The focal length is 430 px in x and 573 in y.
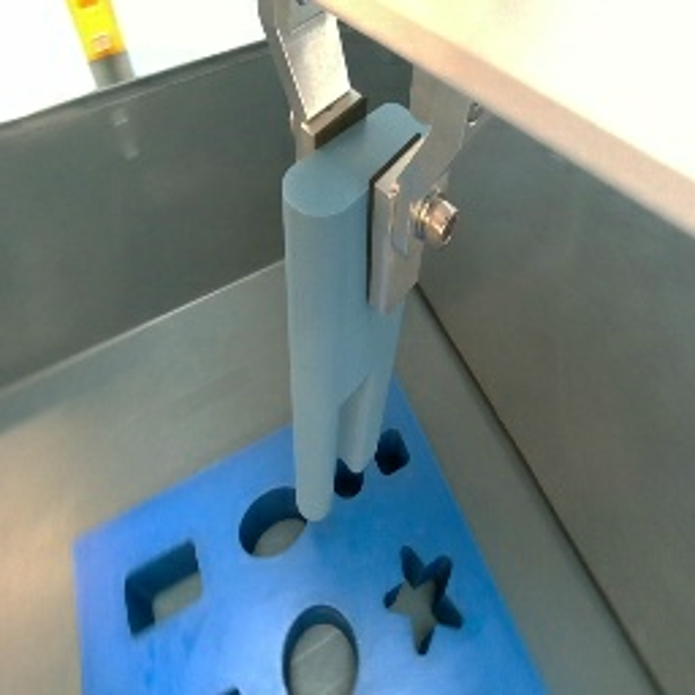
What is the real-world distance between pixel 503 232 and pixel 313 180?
278 mm

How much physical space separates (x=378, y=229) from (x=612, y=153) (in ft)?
0.23

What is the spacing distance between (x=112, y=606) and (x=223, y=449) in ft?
0.39

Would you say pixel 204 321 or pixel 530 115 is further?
pixel 204 321

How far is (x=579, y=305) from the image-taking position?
31.3 centimetres

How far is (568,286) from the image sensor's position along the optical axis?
0.32 meters

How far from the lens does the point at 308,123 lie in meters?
0.13

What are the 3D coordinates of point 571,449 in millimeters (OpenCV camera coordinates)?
(171, 57, 310)

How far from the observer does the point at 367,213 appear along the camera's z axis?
0.13 meters

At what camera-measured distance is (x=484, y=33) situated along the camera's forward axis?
0.07 metres

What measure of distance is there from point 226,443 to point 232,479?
0.225 ft

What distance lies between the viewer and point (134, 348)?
38.6 cm

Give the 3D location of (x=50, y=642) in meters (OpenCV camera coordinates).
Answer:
(-0.193, 0.148, 0.280)

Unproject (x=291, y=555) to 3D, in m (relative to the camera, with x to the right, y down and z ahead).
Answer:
(-0.029, 0.096, 0.259)

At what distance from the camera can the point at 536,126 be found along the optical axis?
2.71 inches

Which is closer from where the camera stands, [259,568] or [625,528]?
[259,568]

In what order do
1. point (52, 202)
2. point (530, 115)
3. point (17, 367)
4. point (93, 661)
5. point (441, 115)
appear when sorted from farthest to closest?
1. point (17, 367)
2. point (52, 202)
3. point (93, 661)
4. point (441, 115)
5. point (530, 115)

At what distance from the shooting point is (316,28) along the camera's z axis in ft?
0.40

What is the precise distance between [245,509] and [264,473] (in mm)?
21

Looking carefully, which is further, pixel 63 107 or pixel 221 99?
pixel 221 99

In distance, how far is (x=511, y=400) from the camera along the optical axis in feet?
1.13

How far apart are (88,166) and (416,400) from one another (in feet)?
0.97

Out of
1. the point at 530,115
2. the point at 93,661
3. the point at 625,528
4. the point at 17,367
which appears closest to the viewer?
the point at 530,115
